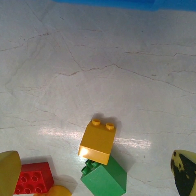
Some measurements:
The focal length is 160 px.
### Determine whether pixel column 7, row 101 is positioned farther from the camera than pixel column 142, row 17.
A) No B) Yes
B)

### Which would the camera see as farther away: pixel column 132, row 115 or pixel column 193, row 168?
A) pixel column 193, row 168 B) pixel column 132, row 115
B)

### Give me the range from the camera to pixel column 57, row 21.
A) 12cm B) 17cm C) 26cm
B)

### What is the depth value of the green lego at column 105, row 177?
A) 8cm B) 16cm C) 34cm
B)

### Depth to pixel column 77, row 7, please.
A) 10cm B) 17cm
B)

